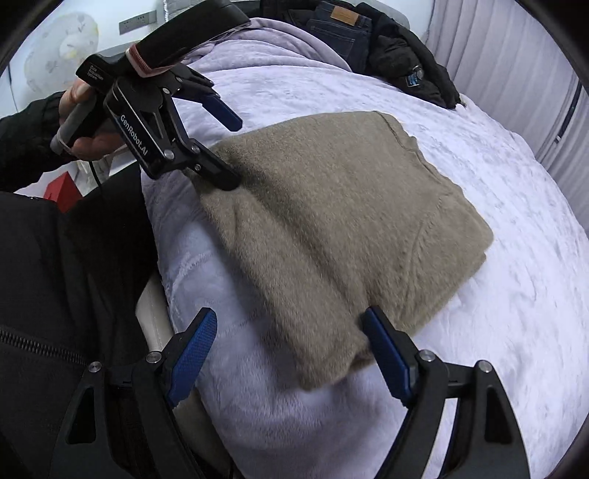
I'm trying to figure out if the spot at (427, 372) or the spot at (462, 166) is closer to the camera. Which? -> The spot at (427, 372).
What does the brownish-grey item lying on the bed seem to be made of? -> It seems to be made of a soft, fuzzy knit fabric.
Between the spot at (373, 361) and the spot at (359, 128), which is nearer the lens? -> The spot at (373, 361).
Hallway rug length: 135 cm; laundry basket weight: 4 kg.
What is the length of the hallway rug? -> The hallway rug is 135 cm long.
is the spot at (278, 83) nearer to camera compared to the sweater near (331, 221) -> No.
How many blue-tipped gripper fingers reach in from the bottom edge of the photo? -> Two blue-tipped gripper fingers reach in from the bottom edge.
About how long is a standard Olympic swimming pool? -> A standard Olympic swimming pool is 50 metres long.
Need depth of the spot at (341, 308) from the camera. Use inches. Roughly is fine. -> Approximately 5 inches.
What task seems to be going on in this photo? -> Someone seems to be folding a piece of clothing on a bed using hand-held grippers.
